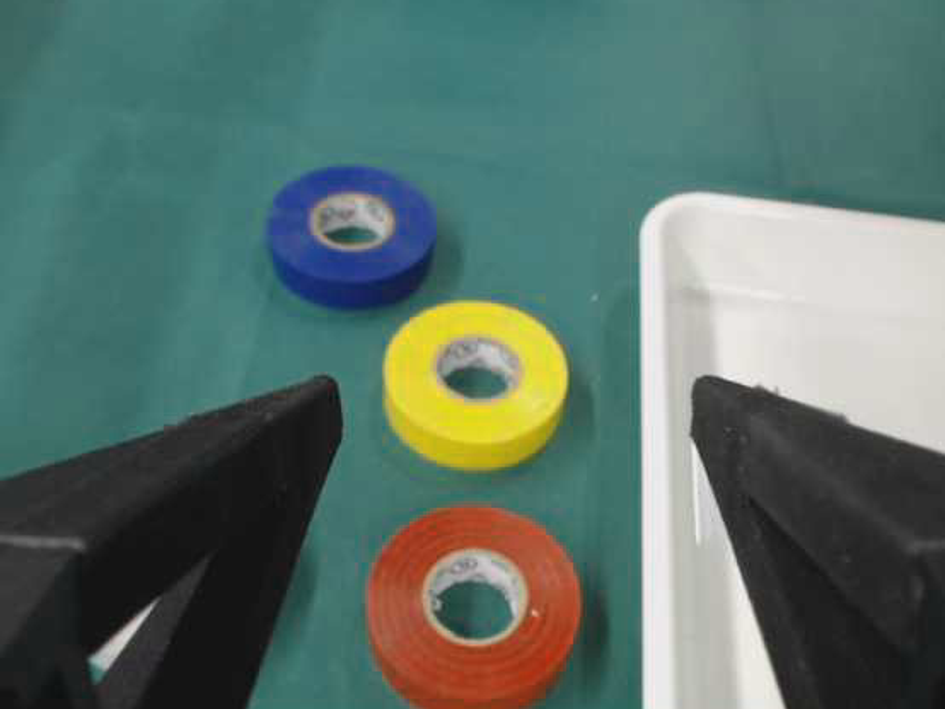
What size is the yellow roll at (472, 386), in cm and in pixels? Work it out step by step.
Actual size ≈ 7.3 cm
Edge pixels: (384, 386), (567, 386)
Size in pixels = 567 - 384 = 183 px
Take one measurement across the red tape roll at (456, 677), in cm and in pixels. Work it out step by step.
Actual size ≈ 7.2 cm
Edge pixels: (367, 613), (579, 613)
Size in pixels = 579 - 367 = 212 px
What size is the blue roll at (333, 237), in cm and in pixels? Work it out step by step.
Actual size ≈ 7.3 cm
Edge pixels: (266, 237), (435, 237)
Size in pixels = 435 - 266 = 169 px
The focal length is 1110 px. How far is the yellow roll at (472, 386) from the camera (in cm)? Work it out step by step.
Depth = focal length * actual size / size in pixels = 1110 * 7.3 / 183 = 44.3 cm
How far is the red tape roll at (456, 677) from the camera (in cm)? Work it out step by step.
Depth = focal length * actual size / size in pixels = 1110 * 7.2 / 212 = 37.7 cm
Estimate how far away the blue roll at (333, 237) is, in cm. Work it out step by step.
Depth = focal length * actual size / size in pixels = 1110 * 7.3 / 169 = 47.9 cm
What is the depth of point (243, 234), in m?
0.504
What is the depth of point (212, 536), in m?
0.110
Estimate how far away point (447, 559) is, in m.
0.392
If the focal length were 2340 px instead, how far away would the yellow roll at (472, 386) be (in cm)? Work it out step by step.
Depth = focal length * actual size / size in pixels = 2340 * 7.3 / 183 = 93.3 cm
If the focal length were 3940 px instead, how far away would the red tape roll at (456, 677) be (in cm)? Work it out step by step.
Depth = focal length * actual size / size in pixels = 3940 * 7.2 / 212 = 133.8 cm
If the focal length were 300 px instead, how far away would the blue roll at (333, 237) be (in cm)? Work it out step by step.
Depth = focal length * actual size / size in pixels = 300 * 7.3 / 169 = 13.0 cm
